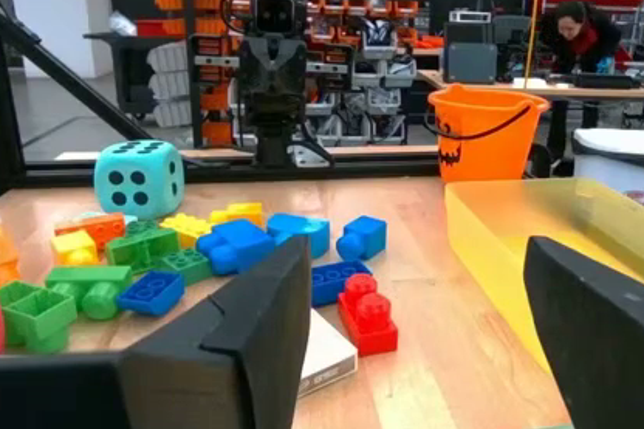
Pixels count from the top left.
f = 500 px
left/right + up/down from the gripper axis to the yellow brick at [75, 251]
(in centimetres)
It's 28.2cm to the left and 16.9cm down.
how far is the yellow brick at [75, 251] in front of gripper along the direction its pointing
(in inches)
Around 11.7in forward.
